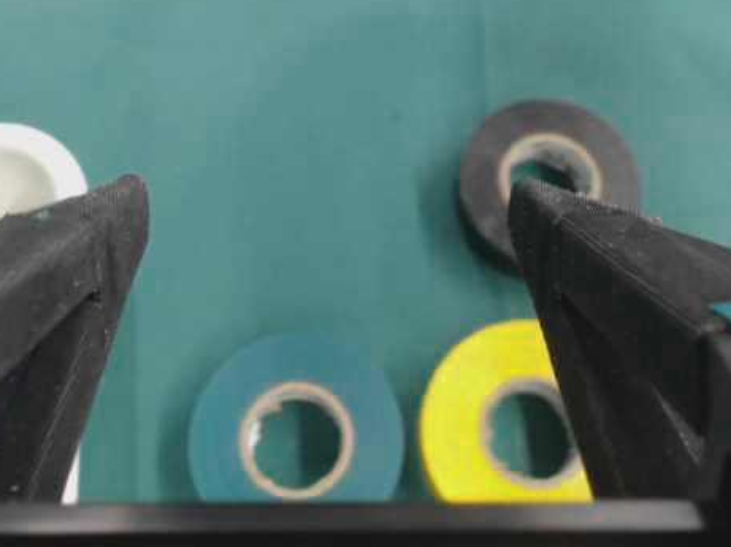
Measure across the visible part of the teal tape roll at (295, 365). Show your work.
Real size ≈ 7.1 cm
Opposite edges: (192, 416), (400, 416)
Apparent size = 400 - 192 = 208 px
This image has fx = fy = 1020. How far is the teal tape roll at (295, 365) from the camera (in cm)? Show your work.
Depth = focal length * real size / apparent size = 1020 * 7.1 / 208 = 34.8 cm
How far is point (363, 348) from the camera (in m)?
0.376
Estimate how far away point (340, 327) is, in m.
0.380
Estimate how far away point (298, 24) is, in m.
0.437
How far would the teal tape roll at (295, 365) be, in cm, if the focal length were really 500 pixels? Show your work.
Depth = focal length * real size / apparent size = 500 * 7.1 / 208 = 17.1 cm
